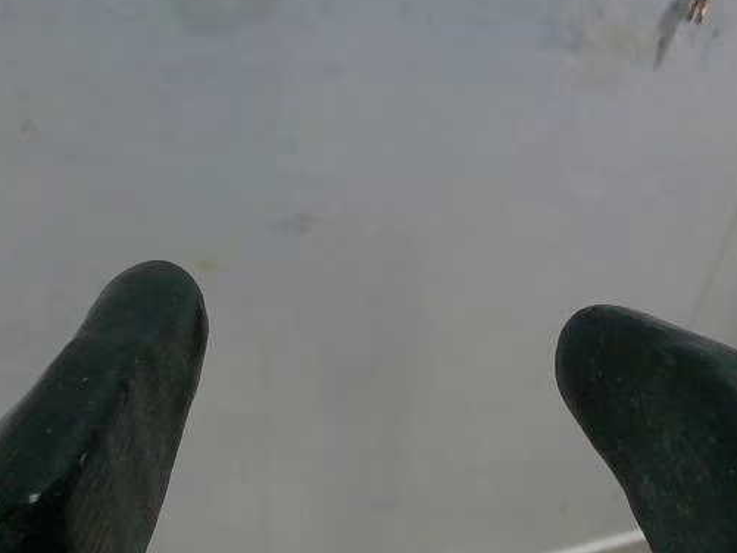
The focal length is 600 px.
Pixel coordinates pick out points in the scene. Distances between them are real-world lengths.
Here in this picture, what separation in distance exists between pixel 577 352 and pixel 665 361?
0.022 meters

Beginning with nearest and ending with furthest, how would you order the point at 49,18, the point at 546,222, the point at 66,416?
the point at 66,416, the point at 49,18, the point at 546,222

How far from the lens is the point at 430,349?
0.558m

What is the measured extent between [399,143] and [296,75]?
92mm

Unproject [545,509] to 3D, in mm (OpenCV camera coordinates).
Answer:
(238, 315, 806)

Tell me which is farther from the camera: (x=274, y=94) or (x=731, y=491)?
(x=274, y=94)

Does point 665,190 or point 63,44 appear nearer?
point 63,44

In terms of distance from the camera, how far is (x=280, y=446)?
56.4cm

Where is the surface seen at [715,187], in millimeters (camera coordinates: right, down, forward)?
(326, -84, 566)

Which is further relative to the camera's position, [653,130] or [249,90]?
[653,130]

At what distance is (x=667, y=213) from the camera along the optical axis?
56.4cm

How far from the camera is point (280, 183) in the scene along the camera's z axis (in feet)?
1.382

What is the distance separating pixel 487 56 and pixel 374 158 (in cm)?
10.6

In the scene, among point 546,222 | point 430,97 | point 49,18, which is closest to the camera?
point 49,18

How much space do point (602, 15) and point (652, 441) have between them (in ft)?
1.420

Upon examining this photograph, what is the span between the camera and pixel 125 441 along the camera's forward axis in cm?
6.6

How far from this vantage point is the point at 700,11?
0.461m

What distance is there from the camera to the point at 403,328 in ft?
1.753

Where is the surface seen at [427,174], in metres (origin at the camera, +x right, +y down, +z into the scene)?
(0.045, -0.078, 0.457)

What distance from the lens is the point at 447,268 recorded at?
51.3cm

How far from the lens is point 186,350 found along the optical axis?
0.292ft

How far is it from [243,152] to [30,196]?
138 millimetres

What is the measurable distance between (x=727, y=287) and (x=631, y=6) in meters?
0.365
